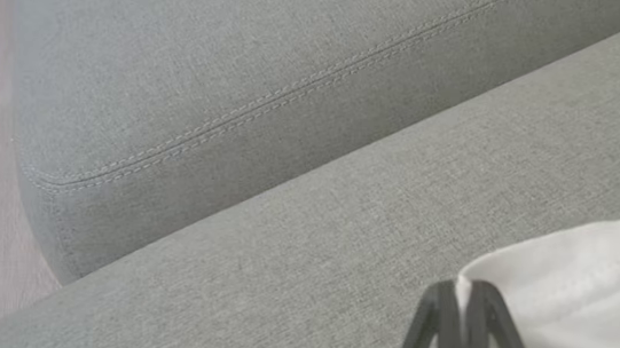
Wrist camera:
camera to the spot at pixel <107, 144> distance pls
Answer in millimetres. 414 millimetres.
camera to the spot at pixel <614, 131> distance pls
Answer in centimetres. 22.0 centimetres.
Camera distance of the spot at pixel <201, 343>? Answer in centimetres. 21.6 centimetres.
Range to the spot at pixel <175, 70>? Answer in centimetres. 43.0 centimetres.
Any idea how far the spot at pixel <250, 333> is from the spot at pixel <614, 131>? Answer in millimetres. 169 millimetres.
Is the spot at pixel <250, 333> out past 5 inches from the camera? Yes.
